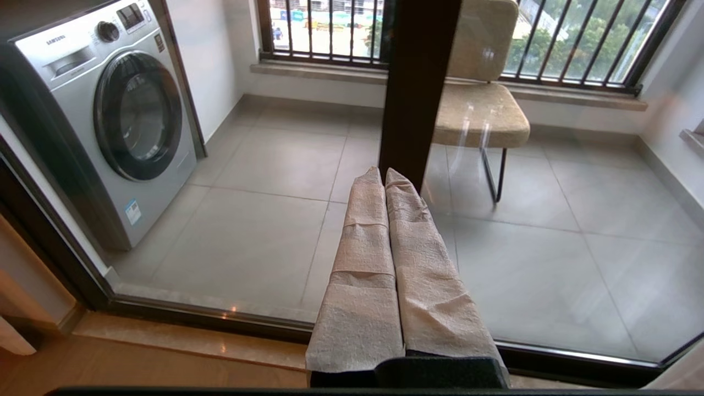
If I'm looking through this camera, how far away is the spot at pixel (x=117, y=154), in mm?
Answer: 1076 millimeters.
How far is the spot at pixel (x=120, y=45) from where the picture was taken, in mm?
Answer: 1007 millimeters.
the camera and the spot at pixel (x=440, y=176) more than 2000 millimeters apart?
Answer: No.
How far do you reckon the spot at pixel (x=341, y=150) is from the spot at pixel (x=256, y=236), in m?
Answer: 0.555 meters.
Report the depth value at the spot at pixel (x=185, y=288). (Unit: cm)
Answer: 117.8 centimeters.
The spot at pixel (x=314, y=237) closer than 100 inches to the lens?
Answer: Yes.
